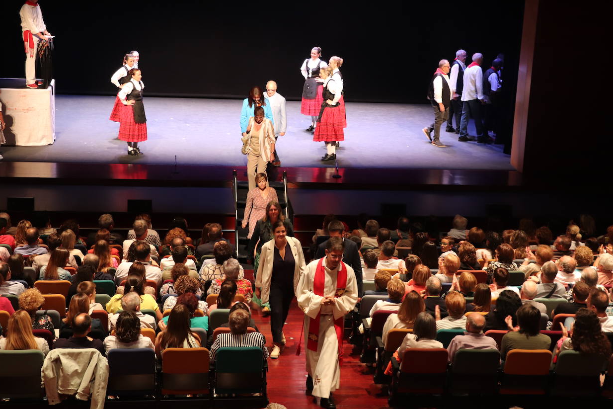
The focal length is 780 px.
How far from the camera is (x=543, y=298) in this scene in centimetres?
586

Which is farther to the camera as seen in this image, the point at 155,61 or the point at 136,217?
the point at 155,61

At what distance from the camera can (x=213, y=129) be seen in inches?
501

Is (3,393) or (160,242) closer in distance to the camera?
(3,393)

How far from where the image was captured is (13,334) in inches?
185

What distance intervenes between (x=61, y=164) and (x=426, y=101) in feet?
27.6

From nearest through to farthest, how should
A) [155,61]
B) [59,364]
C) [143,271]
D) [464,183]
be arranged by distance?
[59,364] < [143,271] < [464,183] < [155,61]

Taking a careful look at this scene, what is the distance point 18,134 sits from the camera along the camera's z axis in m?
11.1

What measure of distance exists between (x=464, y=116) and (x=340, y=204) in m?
3.76

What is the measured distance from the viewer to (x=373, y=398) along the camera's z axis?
547 cm

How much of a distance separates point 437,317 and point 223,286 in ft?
4.98

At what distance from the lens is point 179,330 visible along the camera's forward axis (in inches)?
192

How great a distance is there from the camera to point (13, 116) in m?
11.0

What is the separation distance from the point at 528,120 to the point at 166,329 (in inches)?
269

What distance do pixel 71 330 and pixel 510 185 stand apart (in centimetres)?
656

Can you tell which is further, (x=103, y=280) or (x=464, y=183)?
(x=464, y=183)

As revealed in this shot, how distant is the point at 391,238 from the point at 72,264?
3.30 metres

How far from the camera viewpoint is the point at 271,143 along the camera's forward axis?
8.90 metres

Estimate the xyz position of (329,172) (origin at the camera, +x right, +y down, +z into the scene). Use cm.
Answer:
(30, -43, 1025)

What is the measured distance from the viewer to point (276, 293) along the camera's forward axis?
19.8 feet

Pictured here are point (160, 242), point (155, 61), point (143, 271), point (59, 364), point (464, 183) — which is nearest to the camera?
point (59, 364)

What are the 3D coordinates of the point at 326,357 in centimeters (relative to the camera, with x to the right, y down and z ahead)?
(13, 102, 522)

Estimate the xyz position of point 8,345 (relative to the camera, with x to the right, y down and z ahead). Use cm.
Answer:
(-180, 85, 471)
